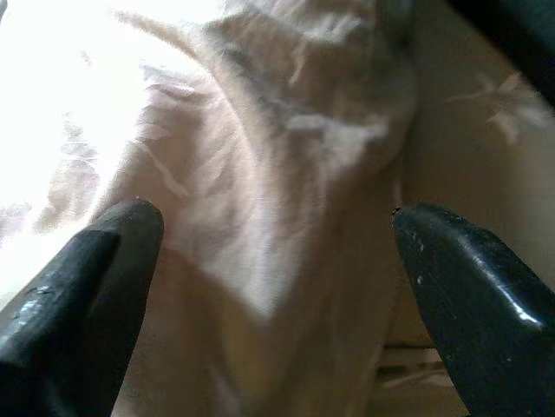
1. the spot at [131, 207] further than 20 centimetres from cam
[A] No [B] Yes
A
